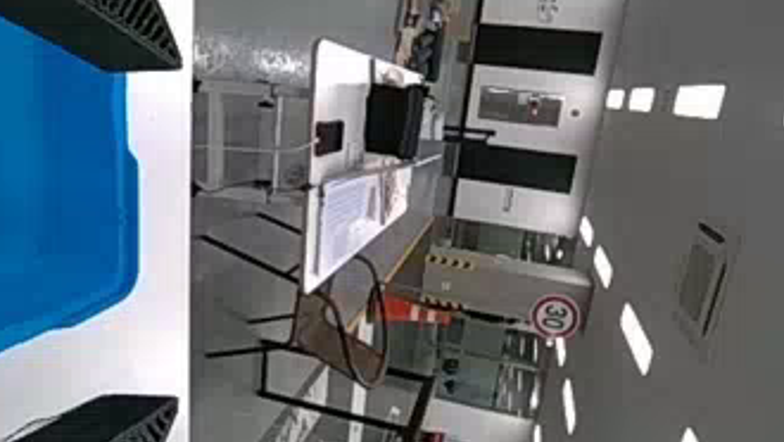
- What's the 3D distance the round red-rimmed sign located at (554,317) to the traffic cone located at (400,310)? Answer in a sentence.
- The traffic cone located at (400,310) lies at a distance from the round red-rimmed sign located at (554,317) of about 149 cm.
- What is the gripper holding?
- Nothing visible
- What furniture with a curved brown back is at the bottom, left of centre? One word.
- Chair
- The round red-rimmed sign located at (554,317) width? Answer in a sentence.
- The real width of the round red-rimmed sign located at (554,317) is roughly 48 cm.
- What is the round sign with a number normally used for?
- Showing a speed limit
